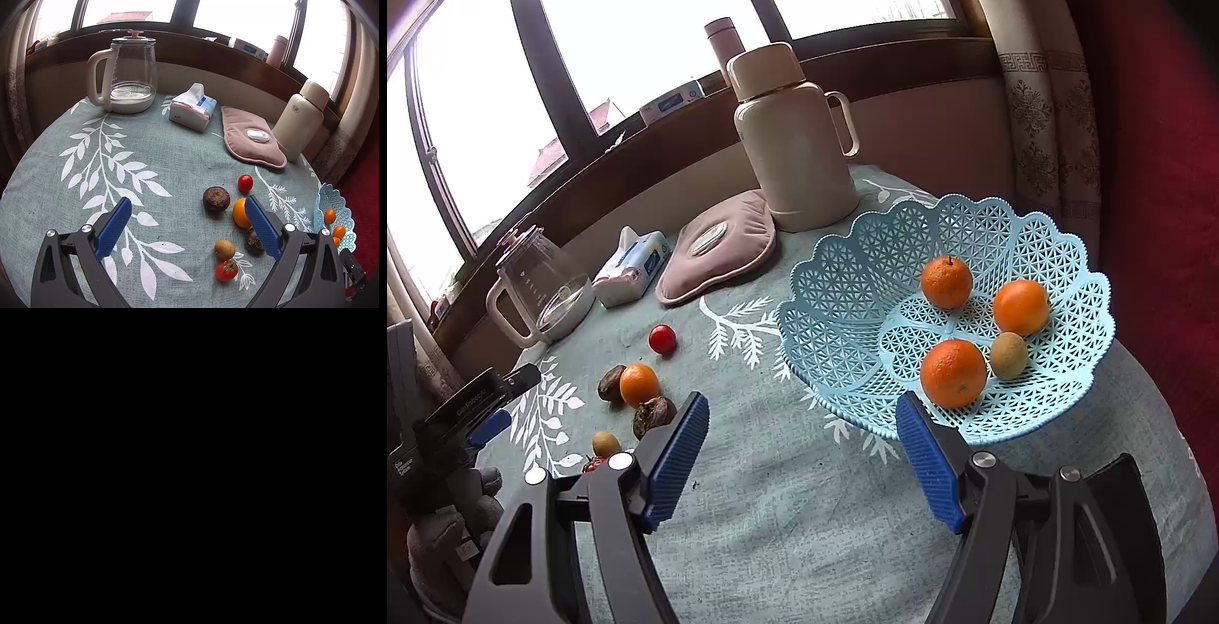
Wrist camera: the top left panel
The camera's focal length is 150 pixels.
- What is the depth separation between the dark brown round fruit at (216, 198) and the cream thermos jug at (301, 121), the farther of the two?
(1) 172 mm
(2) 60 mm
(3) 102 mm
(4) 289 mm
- (3)
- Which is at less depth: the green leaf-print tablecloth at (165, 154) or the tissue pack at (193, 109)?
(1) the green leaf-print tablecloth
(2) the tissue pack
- (1)
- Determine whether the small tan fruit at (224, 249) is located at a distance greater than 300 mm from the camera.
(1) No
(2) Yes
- (1)
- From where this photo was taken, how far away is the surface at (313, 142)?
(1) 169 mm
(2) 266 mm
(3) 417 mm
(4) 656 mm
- (4)
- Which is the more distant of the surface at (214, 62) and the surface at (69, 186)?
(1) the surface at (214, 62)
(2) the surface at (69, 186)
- (1)
